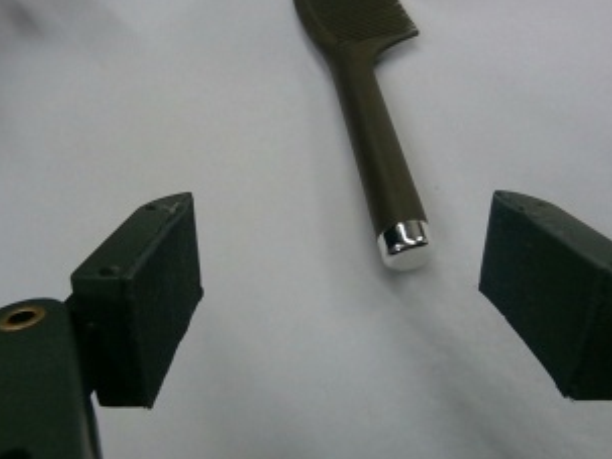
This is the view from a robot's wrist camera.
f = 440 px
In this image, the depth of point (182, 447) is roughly 15.5 centimeters.
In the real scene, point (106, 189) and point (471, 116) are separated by 18.0 centimeters, point to point.
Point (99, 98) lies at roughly 26.4 centimeters from the camera.
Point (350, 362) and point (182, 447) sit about 6.7 centimeters from each other.
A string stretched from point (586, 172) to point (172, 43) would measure 23.3 centimeters.
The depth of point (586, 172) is 15.8 centimeters.
